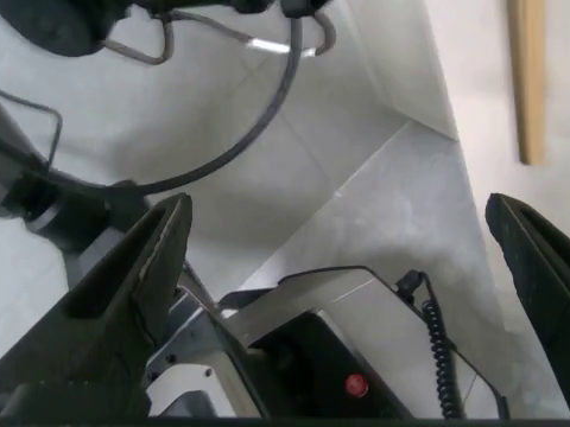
- how far away is the floor at (327,107) from the spot at (188,50)
Round it.
- distance from the spot at (188,50) to the floor at (327,107) is roughly 31 centimetres
- Estimate depth: the floor at (327,107). Round it.
- The z-distance from the camera to the floor at (327,107) is 82 centimetres.
- Camera distance of the spot at (487,367)? Round it.
- Seen from the camera, the spot at (487,367) lies at a depth of 63 centimetres.
- How far does the spot at (388,278) lie from the point of view of this shot? Round it.
- The camera is separated from the spot at (388,278) by 80 centimetres.
- Say how far the spot at (487,367) is from the spot at (293,329). Round it.
- Straight-line distance, the spot at (487,367) to the spot at (293,329): 33 centimetres.
- Measure the spot at (388,278) to the spot at (197,336), straight line. Round it.
- The vector from the spot at (388,278) to the spot at (197,336) has a length of 46 centimetres.
- I want to know how far the spot at (309,358) is from the camera. Round it.
- The depth at the spot at (309,358) is 66 centimetres.
